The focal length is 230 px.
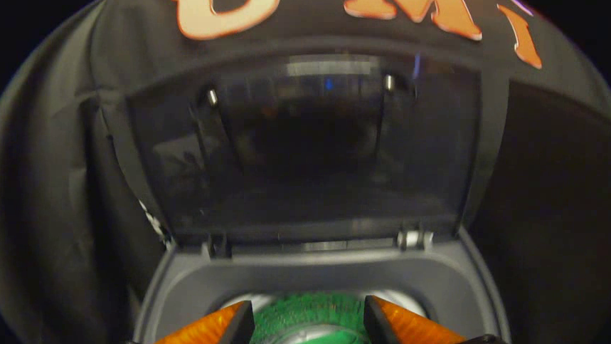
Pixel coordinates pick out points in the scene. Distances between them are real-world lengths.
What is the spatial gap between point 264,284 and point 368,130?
230 mm

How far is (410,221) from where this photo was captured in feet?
0.801

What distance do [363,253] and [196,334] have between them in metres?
0.193

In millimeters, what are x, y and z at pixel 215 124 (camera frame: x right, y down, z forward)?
(-88, -56, 211)

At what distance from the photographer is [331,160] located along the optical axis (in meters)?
0.224

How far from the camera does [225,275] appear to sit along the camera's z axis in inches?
9.14

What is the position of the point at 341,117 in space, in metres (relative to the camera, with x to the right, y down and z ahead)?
(0.033, -0.059, 0.206)

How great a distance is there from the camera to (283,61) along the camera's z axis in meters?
0.184

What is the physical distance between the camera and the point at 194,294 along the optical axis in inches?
8.38

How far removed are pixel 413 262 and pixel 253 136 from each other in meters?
0.229

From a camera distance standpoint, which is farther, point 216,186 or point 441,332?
point 216,186

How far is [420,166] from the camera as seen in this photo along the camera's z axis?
22.1cm

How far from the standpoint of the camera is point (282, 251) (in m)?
0.246

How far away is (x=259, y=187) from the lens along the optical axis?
0.237 meters

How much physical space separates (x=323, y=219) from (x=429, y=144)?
0.148 m

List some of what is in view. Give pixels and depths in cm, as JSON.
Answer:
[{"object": "washing machine", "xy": [315, 283], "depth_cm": 23.9}]

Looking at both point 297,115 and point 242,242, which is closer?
point 297,115

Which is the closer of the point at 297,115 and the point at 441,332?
the point at 441,332
